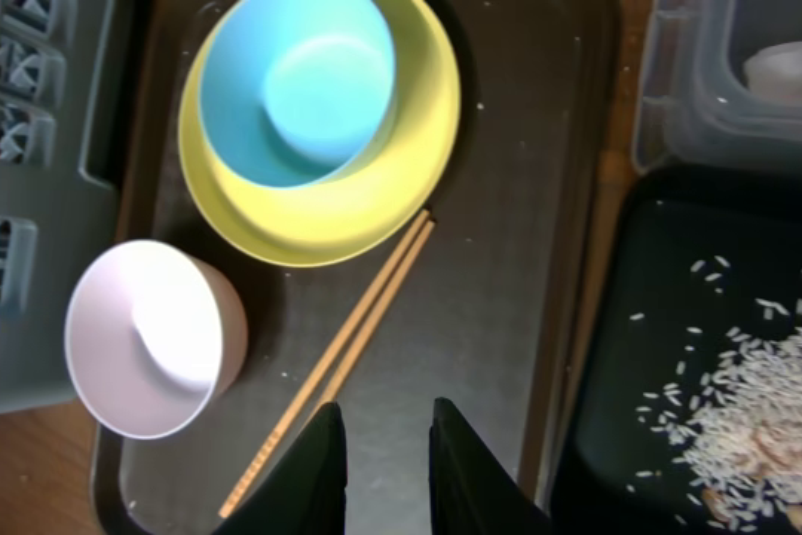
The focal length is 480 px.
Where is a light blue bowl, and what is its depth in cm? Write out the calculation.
Location: (297, 79)
Endpoints: (199, 93), (392, 93)
Size in the image = 392 - 199 = 193 px
Physical size ≈ 11.3 cm
Distance = focal length * physical size / size in the image = 480 * 11.3 / 193 = 28.1 cm
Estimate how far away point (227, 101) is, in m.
0.292
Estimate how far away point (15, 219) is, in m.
0.296
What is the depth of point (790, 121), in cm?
15.3
